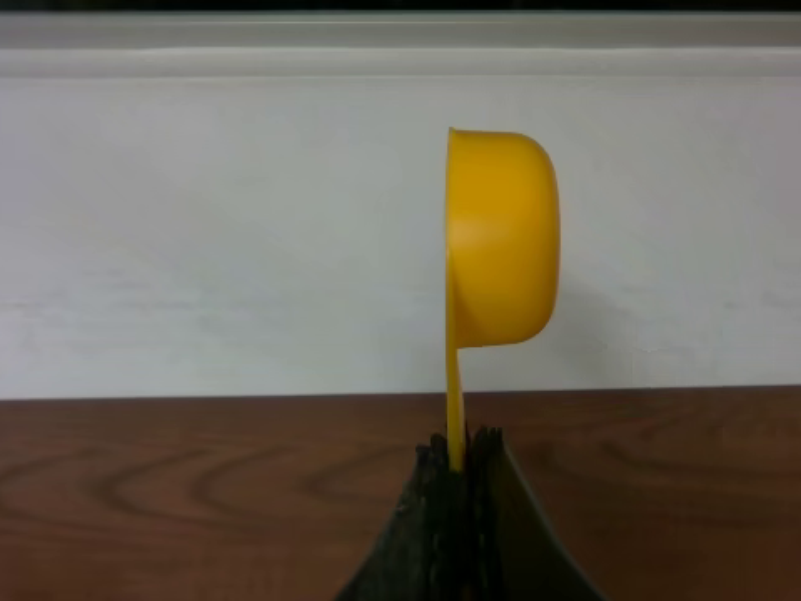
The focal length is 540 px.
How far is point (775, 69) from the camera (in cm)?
38.0
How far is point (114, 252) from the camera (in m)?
0.460
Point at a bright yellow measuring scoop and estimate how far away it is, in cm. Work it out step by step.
Location: (501, 206)
Opposite edges: (446, 300), (553, 300)
Apparent span = 553 − 446 = 107 px
Actual span ≈ 2.2 cm
Distance from the camera = focal length × actual span ÷ apparent span = 540 × 2.2 ÷ 107 = 11.1 cm
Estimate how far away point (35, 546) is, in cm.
47.9
